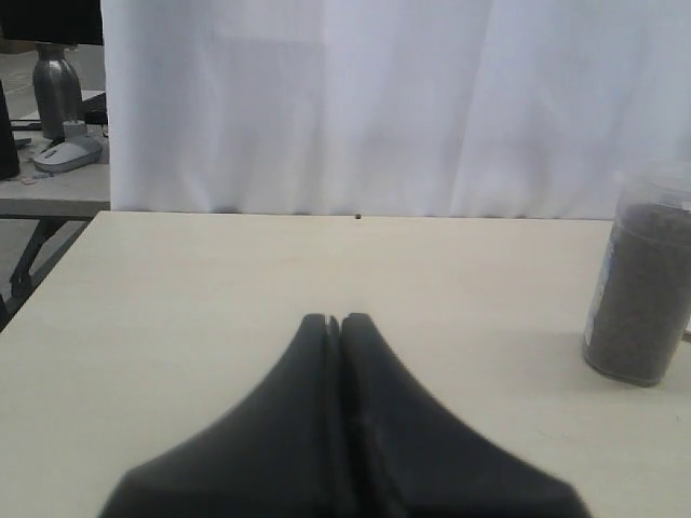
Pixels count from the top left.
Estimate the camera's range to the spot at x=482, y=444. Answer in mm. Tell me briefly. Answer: Somewhere near 68 mm.
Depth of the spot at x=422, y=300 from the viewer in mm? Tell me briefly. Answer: 521 mm from the camera.
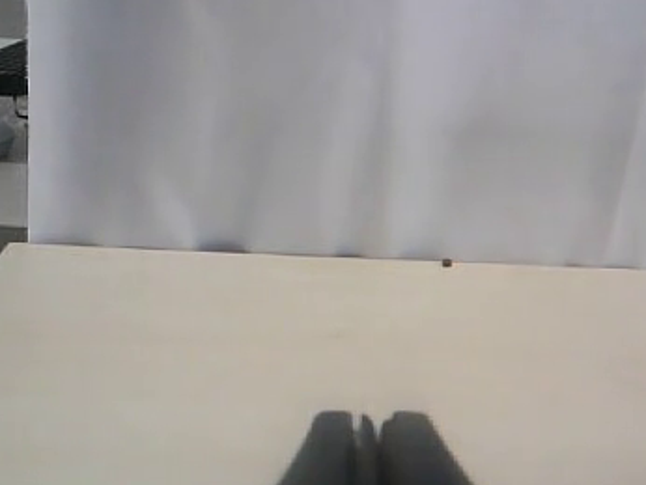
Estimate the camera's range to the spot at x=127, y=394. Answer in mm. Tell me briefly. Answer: Somewhere near 517 mm.
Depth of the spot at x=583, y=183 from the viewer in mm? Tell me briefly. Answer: 659 mm from the camera.
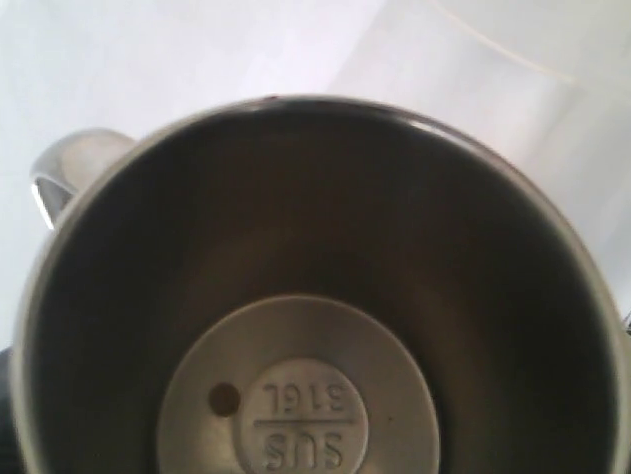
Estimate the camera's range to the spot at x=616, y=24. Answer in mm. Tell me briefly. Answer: Somewhere near 388 mm.
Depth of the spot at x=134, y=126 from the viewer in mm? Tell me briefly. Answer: 337 mm from the camera.
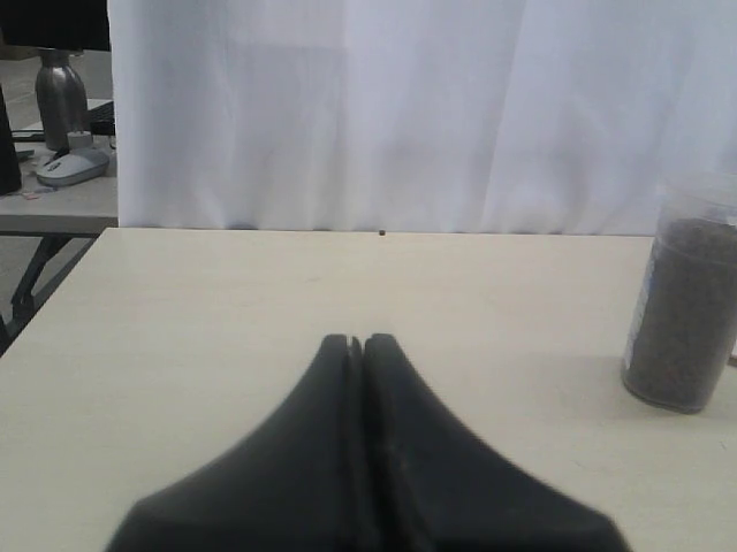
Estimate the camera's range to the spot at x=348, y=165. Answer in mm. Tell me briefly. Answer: Somewhere near 651 mm.
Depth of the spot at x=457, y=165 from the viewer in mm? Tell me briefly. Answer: 659 mm from the camera.
